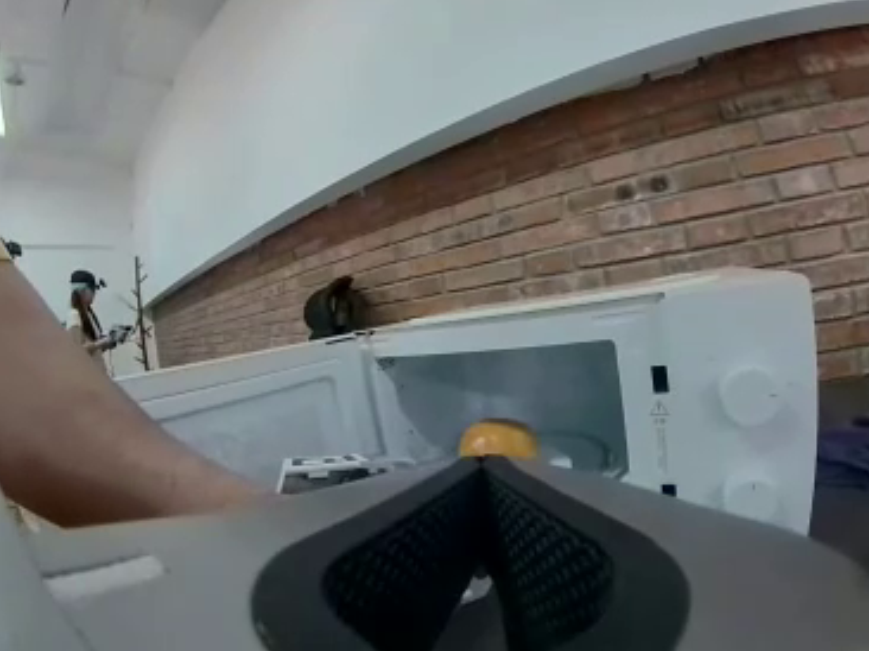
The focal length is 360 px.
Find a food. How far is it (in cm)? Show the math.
Location: (495, 438)
Opposite edges: (461, 439), (537, 439)
Size in pixels = 537 - 461 = 76 px
Actual size ~ 8.8 cm
Distance from the camera = focal length * actual size / size in pixels = 360 * 8.8 / 76 = 41.7 cm
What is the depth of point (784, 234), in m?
0.569
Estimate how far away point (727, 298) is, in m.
0.210
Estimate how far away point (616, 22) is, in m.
0.573
